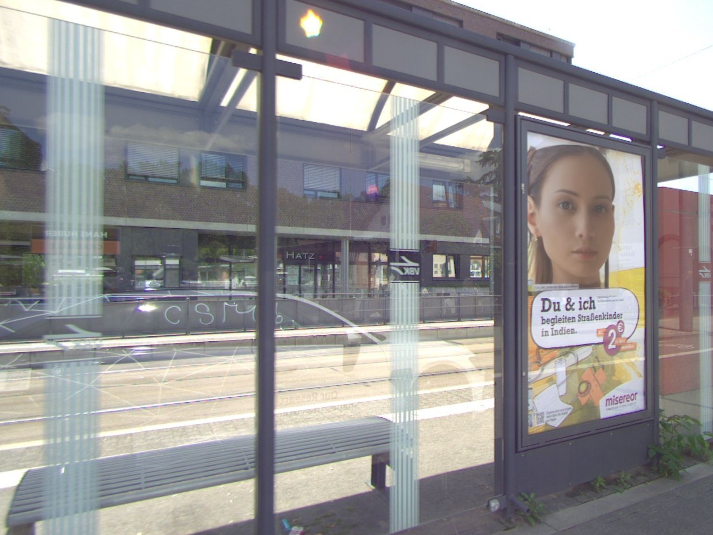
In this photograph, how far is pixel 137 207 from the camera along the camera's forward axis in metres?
20.9

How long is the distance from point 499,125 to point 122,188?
2101 centimetres

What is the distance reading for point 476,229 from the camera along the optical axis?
28.3 meters

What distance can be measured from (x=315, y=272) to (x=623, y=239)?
23.7m

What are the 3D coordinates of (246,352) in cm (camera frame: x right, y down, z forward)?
(-236, 177, 1053)

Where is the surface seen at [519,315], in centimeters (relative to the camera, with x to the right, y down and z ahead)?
(94, 27, 268)

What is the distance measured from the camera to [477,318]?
1467cm

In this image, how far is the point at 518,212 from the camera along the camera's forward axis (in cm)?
265

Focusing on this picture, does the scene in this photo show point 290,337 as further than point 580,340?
Yes

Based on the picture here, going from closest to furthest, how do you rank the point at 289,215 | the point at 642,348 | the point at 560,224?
the point at 560,224
the point at 642,348
the point at 289,215

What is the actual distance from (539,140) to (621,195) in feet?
2.70

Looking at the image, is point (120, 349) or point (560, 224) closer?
point (560, 224)

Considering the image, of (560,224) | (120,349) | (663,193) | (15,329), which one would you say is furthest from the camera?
(15,329)

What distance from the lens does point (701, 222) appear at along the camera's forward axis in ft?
12.0

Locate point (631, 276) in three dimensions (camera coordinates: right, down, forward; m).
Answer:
(1.90, 0.06, 3.15)

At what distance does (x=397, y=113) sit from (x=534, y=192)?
979mm

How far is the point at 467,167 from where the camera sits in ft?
15.8

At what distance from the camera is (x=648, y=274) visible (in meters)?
3.20

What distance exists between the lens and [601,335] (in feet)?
9.78

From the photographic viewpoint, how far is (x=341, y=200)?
24.8 m

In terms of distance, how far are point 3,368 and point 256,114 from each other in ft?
30.7

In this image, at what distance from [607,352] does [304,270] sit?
2361 cm

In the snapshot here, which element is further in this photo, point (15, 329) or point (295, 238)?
point (295, 238)
